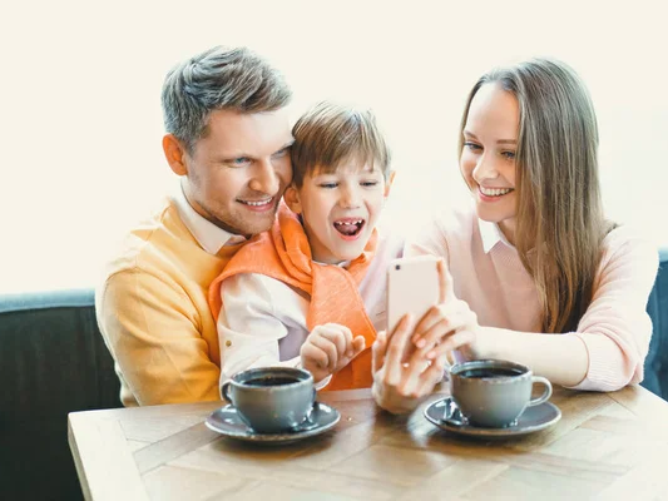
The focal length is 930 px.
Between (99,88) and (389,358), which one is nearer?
(389,358)

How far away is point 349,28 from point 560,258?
3.58ft

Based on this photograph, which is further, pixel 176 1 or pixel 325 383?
pixel 176 1

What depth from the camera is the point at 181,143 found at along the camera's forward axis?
1.84m

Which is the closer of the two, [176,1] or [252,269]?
[252,269]

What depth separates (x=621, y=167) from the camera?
306 centimetres

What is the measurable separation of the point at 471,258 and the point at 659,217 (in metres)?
1.40

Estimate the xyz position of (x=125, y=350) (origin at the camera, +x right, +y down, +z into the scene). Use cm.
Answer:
(-39, 19, 173)

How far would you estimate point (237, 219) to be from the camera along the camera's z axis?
1802 mm

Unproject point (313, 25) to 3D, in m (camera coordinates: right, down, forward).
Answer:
(-0.05, -0.62, 2.54)

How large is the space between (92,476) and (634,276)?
1020 millimetres

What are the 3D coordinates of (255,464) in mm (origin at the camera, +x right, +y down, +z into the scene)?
(-105, 283, 1229)

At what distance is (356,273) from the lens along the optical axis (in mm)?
1835

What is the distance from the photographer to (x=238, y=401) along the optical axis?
1.27 metres

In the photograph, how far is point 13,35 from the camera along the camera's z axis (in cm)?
241

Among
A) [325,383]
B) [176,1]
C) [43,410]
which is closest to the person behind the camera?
[325,383]

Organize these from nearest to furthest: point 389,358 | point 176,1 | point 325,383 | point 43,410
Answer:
point 389,358 < point 325,383 < point 43,410 < point 176,1

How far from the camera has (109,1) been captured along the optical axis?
7.98ft

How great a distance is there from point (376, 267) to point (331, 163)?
25 cm

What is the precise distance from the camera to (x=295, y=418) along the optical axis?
1273 millimetres

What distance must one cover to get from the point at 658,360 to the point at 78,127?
1.64 m

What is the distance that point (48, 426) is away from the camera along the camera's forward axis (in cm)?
207

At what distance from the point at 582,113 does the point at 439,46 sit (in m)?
0.92
